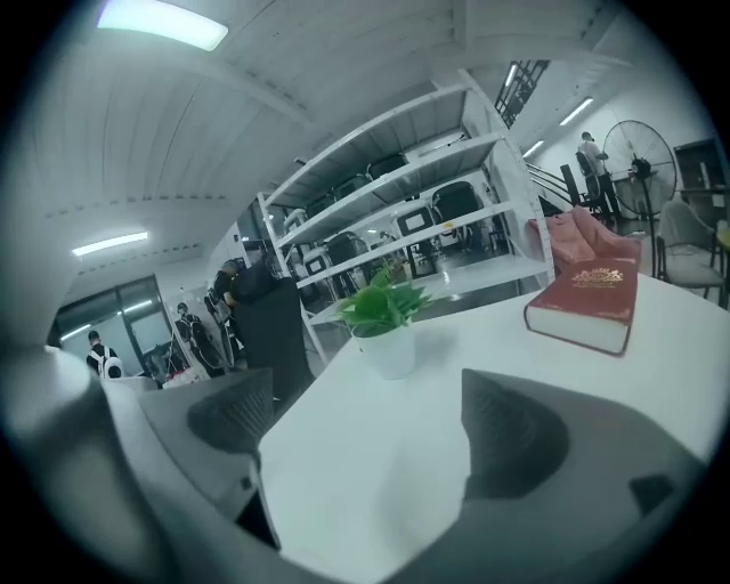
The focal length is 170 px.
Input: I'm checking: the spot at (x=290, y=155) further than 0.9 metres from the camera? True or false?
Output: True.
